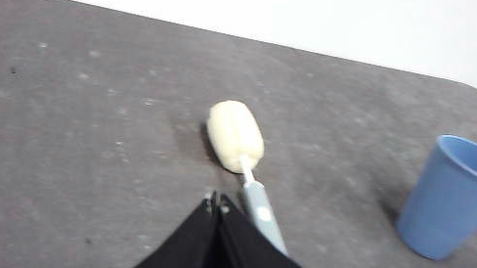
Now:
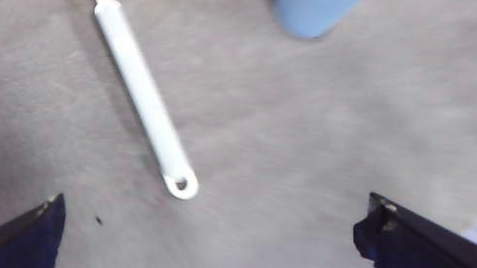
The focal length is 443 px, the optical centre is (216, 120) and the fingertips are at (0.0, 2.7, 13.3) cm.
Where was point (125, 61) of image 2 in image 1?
[264, 225]
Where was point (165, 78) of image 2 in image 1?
[294, 254]
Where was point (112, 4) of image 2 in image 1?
[258, 184]
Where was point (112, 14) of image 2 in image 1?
[257, 191]
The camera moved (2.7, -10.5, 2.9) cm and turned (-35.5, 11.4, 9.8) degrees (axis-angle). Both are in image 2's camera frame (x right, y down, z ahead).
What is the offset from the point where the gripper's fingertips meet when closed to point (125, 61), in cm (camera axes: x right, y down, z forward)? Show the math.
Match in image 1: (264, 225)
Lens distortion: small
Corrected for the turn = (264, 225) rotated by (35.5, -11.4, -9.8) degrees = (166, -62)
Disparity in y = -62 − 61 = -123 px
Pixels from centre = -62 − 120 = -182 px
Depth = (focal length × move down − pixels from centre × move ahead) ÷ disparity = (443 × (-10.5) − (-182) × 2.9) ÷ (-123) = (-4651.5 − (-527.8)) ÷ (-123) = -4123.7 ÷ (-123) = 33.5 cm
Right of the camera = (x − centre x) × depth ÷ focal length = (125 − 216) × 33.5 ÷ 443 = -6.9 cm
Down from the camera = (y − centre y) × depth ÷ focal length = (61 − 120) × 33.5 ÷ 443 = -4.5 cm
From the fingertips = (right, down, depth) − fingertips = (-6.9, -4.5, 33.5) − (0.0, 2.7, 13.3) = (-6.9, -7.2, 20.2) cm
Would closing now pinch that exact spot? no
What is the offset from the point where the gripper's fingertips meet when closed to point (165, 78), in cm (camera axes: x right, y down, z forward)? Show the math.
Match in image 1: (294, 254)
Lens distortion: small
Corrected for the turn = (294, 254) rotated by (35.5, -11.4, -9.8) degrees = (200, -37)
Disparity in y = -37 − 78 = -115 px
Pixels from centre = -37 − 120 = -157 px
Depth = (focal length × move down − pixels from centre × move ahead) ÷ disparity = (443 × (-10.5) − (-157) × 2.9) ÷ (-115) = (-4651.5 − (-455.3)) ÷ (-115) = -4196.2 ÷ (-115) = 36.5 cm
Right of the camera = (x − centre x) × depth ÷ focal length = (165 − 216) × 36.5 ÷ 443 = -4.2 cm
Down from the camera = (y − centre y) × depth ÷ focal length = (78 − 120) × 36.5 ÷ 443 = -3.5 cm
From the fingertips = (right, down, depth) − fingertips = (-4.2, -3.5, 36.5) − (0.0, 2.7, 13.3) = (-4.2, -6.2, 23.2) cm
Would closing now pinch that exact spot? no
